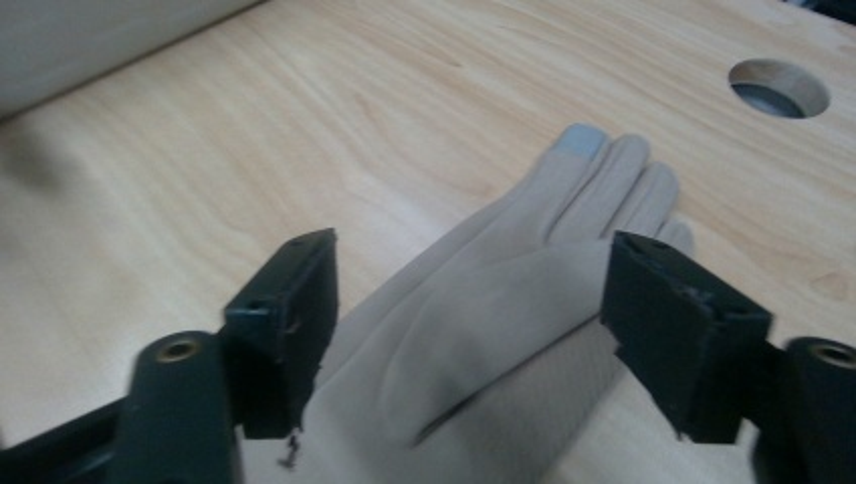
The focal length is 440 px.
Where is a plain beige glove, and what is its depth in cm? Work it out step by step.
Location: (471, 368)
Opposite edges: (420, 257), (572, 435)
Size in the image = √((572 − 420)² + (435 − 257)²) = 234 px
True size ≈ 8.7 cm
Depth = focal length × true size ÷ size in the image = 440 × 8.7 ÷ 234 = 16.4 cm
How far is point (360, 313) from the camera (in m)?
0.17
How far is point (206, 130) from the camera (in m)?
0.23
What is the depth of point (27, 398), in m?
0.16
